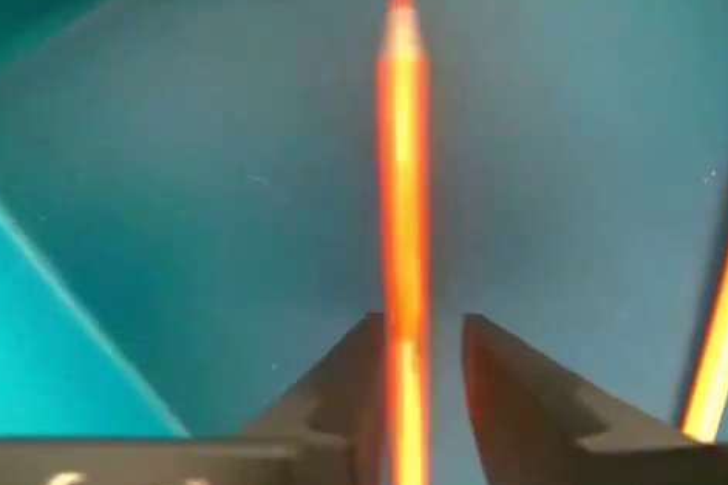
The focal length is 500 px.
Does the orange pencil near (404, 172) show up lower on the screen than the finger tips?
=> no
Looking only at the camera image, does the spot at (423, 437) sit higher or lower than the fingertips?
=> lower
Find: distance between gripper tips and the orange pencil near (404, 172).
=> 3.9 cm
